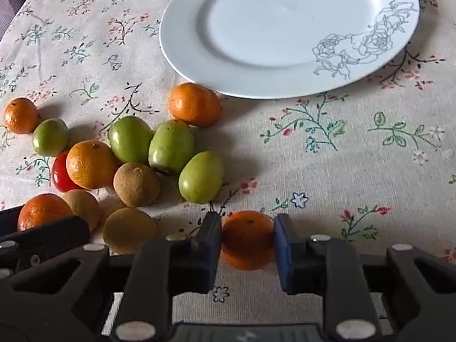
For a 48 mm opening, is the green fruit near (198, 184) narrow enough? (yes/no)
Yes
Say how far the green fruit near (198, 184) is from the white plate near (299, 18). Use mm.
154
How far off is the white plate near (299, 18) from whoever took this picture? Use mm.
278
How far away from the viewer does the green fruit near (198, 184) sit? Use mm.
201
